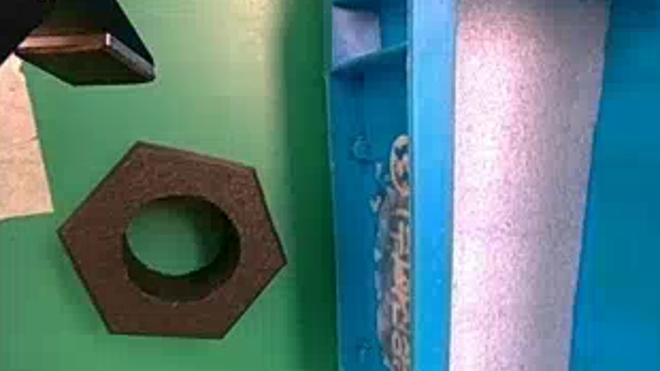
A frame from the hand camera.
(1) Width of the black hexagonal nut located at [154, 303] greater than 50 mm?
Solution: Yes
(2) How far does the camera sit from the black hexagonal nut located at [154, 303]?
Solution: Approx. 210 mm
